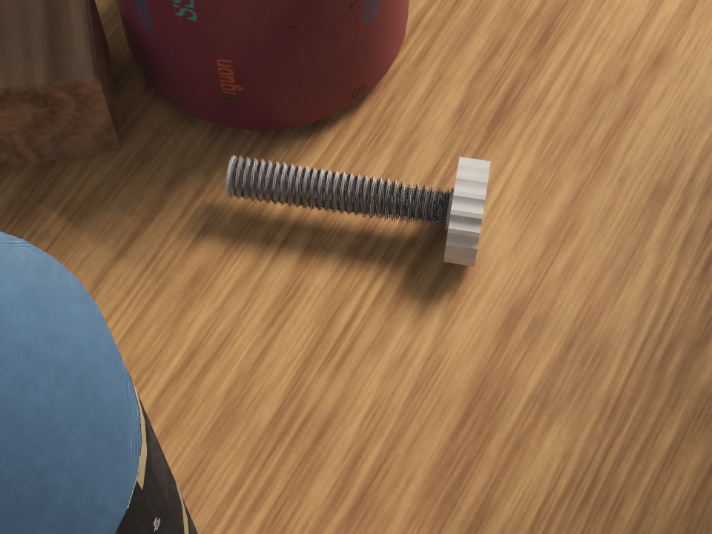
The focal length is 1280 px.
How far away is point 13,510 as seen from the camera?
0.174 metres

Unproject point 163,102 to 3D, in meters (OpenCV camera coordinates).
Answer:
(-0.057, -0.049, 0.379)

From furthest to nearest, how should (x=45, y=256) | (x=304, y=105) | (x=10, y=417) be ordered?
(x=304, y=105) → (x=45, y=256) → (x=10, y=417)

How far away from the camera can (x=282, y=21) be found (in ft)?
1.063

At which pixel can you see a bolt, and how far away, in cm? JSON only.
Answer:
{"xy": [373, 197], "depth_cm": 34.4}

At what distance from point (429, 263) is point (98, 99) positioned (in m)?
0.101

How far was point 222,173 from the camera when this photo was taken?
1.206 ft

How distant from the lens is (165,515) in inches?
9.23

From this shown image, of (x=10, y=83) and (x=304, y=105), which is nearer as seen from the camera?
(x=10, y=83)

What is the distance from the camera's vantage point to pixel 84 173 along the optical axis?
368 millimetres

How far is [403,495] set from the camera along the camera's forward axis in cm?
32.5

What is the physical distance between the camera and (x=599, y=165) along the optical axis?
1.209 ft

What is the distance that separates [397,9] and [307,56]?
3.4 cm

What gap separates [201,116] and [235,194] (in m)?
0.033

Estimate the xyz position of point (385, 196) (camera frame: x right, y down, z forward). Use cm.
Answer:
(0.8, -1.9, 34.1)

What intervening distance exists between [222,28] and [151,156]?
5.9 cm

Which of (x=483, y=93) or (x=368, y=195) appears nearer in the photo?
(x=368, y=195)

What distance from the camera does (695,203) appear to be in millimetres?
363
